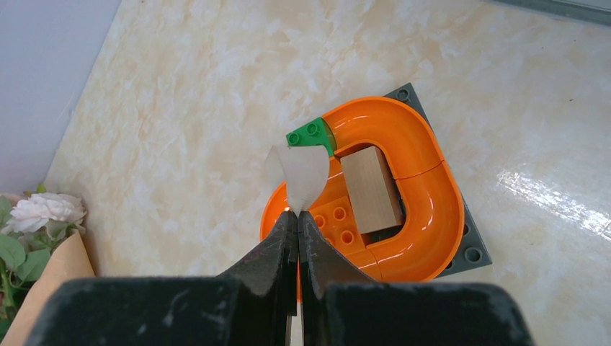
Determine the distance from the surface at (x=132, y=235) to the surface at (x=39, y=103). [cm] 25.7 centimeters
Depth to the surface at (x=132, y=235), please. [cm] 36.1 centimeters
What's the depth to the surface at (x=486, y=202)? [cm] 19.2 centimeters
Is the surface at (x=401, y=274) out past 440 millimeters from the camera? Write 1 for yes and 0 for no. 0
